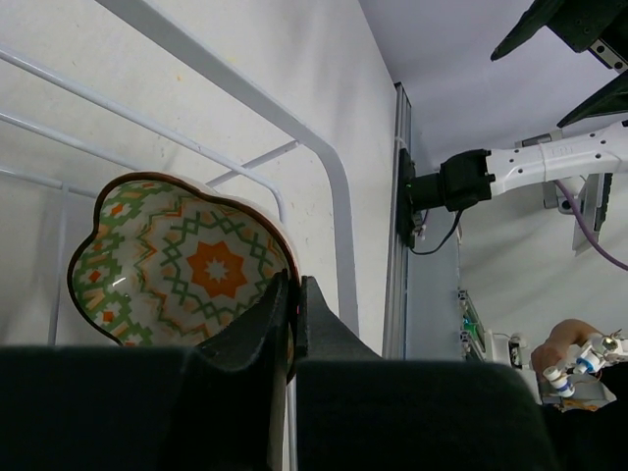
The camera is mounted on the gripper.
Which is nearer to the camera, would you say: the spot at column 497, row 166 or the spot at column 494, row 379? the spot at column 494, row 379
the depth at the spot at column 586, row 144 (inches)? around 21.9 inches
Report the point-to-point distance between the spot at column 480, row 92 and the spot at column 219, row 273. Measure in inches. around 33.9 inches
For this image, determine the depth of the spot at column 241, row 168. Measure in inches. around 7.2 inches
The spot at column 75, row 71 is how far from the camera (inches)? around 7.8 inches
I'd like to know the distance between the spot at column 497, row 166 and the spot at column 586, row 144. Measure in inches. around 4.8 inches
In this image, which is closer: the spot at column 219, row 273 or the spot at column 480, row 92? the spot at column 219, row 273
